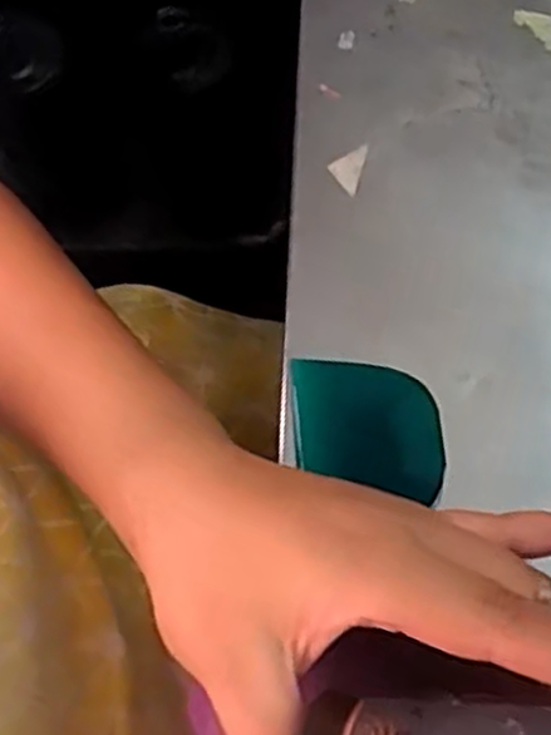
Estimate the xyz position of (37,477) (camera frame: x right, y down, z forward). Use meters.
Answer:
(-0.111, 0.052, 0.445)

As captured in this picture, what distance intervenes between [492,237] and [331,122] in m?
0.102

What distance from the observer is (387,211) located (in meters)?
0.423

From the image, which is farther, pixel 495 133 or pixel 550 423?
pixel 495 133

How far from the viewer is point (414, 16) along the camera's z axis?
1.548ft

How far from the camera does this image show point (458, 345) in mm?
391

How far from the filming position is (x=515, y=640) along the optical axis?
9.19 inches

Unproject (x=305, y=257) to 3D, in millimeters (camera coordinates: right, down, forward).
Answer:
(14, -50, 420)

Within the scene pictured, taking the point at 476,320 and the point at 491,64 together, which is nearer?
the point at 476,320

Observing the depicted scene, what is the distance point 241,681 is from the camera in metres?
0.263

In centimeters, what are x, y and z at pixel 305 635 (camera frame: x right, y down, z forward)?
(0.9, 7.5, 26.0)

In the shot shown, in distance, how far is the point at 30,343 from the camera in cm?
35.4

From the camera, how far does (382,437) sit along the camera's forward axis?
1.230ft

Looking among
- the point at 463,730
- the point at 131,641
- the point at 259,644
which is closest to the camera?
the point at 463,730

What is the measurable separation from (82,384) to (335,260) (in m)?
0.135

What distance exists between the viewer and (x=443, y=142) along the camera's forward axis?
43.8 cm

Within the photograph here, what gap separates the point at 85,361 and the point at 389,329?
131 millimetres

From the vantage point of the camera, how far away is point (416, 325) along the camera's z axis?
397 millimetres

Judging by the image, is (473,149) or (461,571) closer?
(461,571)

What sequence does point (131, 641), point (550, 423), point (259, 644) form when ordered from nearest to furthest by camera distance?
1. point (259, 644)
2. point (550, 423)
3. point (131, 641)

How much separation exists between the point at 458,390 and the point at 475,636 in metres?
0.162

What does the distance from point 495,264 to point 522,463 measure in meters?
0.094

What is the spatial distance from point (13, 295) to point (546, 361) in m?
0.219
